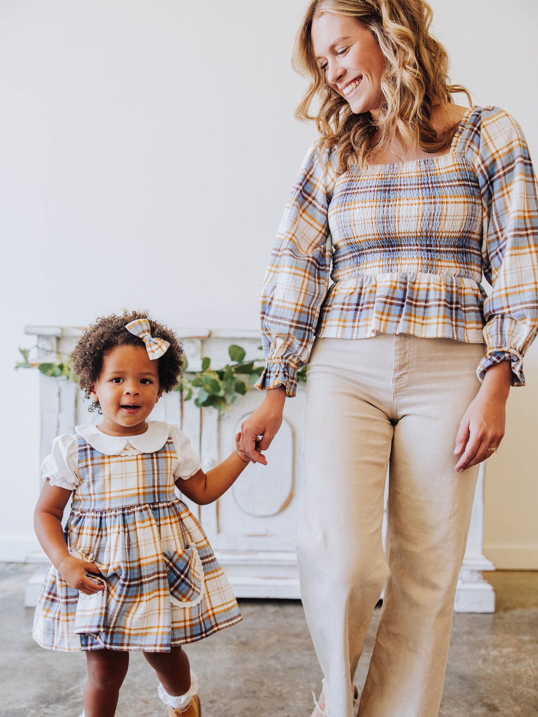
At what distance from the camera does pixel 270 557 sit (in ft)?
7.11

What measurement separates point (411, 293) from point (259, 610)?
1448 millimetres

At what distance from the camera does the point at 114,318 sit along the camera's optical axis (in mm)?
1323

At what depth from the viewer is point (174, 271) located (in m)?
2.62

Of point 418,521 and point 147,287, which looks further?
point 147,287

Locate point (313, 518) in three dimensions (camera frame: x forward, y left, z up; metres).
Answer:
(1.14, -0.08, -0.30)

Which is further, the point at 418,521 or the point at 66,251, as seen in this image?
the point at 66,251

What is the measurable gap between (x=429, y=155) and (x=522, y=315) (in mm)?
357

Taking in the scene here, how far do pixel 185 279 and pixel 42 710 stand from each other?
1.65 metres

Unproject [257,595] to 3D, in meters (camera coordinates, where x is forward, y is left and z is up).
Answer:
(2.17, 0.04, -0.84)

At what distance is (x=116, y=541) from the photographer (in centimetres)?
118

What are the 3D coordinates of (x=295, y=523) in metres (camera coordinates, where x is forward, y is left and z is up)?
(2.18, -0.09, -0.59)

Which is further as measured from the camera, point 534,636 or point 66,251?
point 66,251

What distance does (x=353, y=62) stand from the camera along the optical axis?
46.8 inches

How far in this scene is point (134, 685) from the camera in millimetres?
1638

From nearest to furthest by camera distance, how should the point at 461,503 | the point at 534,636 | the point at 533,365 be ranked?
the point at 461,503 → the point at 534,636 → the point at 533,365

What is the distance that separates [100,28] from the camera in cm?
259

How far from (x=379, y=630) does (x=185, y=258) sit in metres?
1.81

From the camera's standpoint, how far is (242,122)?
2592 millimetres

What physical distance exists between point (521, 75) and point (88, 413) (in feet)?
7.25

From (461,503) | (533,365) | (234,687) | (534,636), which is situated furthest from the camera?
(533,365)

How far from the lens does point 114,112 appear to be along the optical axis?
8.54ft

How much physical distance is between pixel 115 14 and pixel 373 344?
7.20ft
